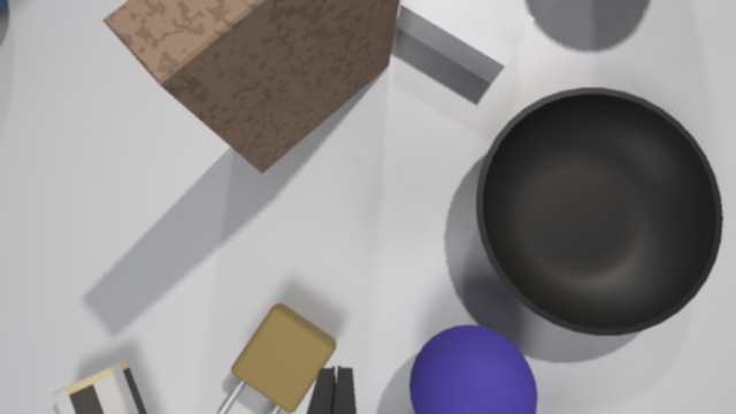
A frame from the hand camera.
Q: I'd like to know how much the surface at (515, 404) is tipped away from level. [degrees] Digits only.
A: 24
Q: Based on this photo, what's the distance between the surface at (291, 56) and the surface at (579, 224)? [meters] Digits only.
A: 0.155
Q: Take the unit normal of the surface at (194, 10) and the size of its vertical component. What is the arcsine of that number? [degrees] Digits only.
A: 90
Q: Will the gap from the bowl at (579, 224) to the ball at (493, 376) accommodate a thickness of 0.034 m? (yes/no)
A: No.
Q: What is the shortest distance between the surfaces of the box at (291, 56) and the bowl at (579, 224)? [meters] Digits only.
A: 0.062
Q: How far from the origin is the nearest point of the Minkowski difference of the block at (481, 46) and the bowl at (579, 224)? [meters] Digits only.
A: 0.021
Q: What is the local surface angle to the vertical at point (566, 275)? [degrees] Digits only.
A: 76
